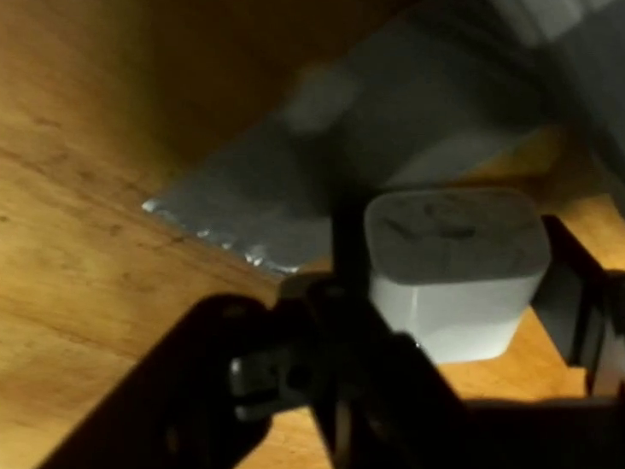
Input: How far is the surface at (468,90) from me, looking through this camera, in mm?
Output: 133 mm
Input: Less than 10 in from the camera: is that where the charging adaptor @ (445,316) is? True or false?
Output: True
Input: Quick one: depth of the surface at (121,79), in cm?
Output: 12.8 cm
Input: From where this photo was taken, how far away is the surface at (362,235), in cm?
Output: 15.2 cm
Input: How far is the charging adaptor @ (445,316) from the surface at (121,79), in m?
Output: 0.089 m
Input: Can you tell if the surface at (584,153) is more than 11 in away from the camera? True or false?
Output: False
